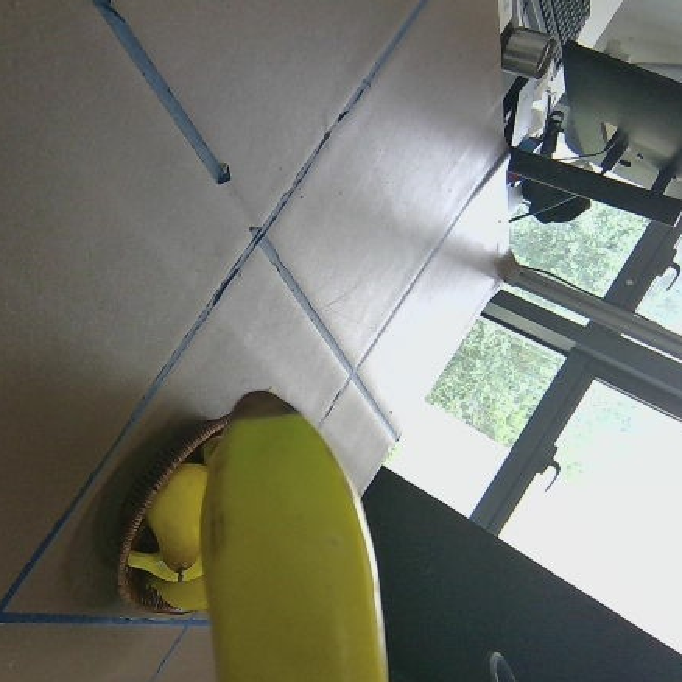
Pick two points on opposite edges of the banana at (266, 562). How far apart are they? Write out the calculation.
Real size ≈ 3.2 cm
Edges: (207, 569), (371, 552)
Size in pixels = √((371 − 207)² + (569 − 552)²) = 165 px
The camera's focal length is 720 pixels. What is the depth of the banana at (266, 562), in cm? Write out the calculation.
Distance = focal length × real size / size in pixels = 720 × 3.2 / 165 = 14.0 cm
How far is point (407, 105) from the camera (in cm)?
75.0
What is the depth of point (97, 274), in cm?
50.8
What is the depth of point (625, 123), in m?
1.048
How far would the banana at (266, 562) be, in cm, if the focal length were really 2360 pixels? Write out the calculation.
Distance = focal length × real size / size in pixels = 2360 × 3.2 / 165 = 45.8 cm
